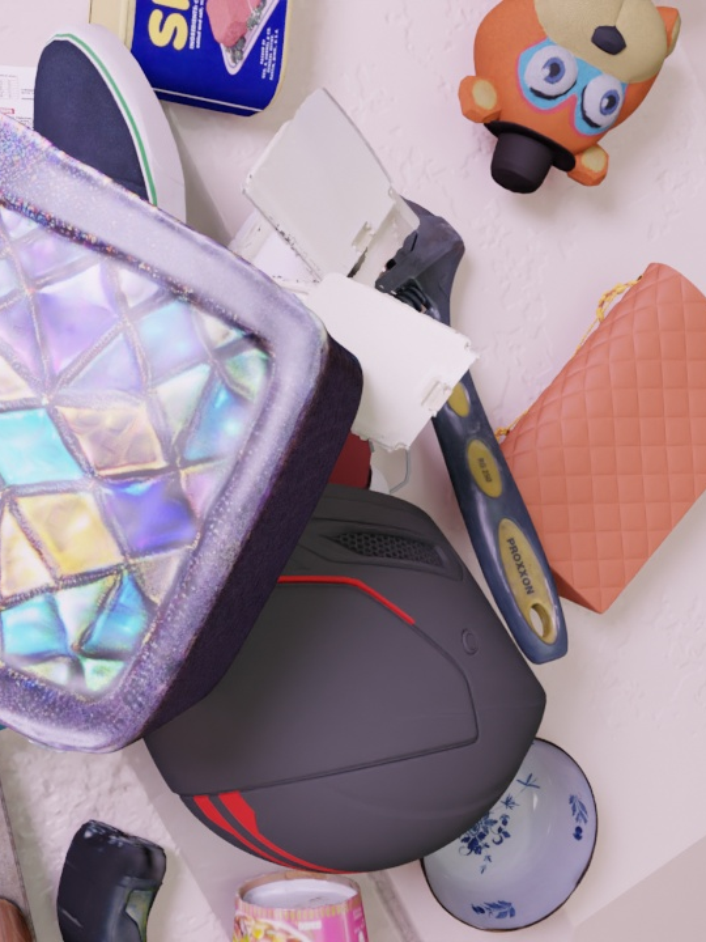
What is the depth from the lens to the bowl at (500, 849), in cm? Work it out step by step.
Edges: (583, 770), (448, 914)
Actual size parallel to the image plane ≈ 11.5 cm
Size in the image = sqrt((583 - 448)^2 + (914 - 770)^2) = 197 px
Focal length ≈ 1200 px
Distance from the camera = focal length * actual size / size in the image = 1200 * 11.5 / 197 = 70.1 cm
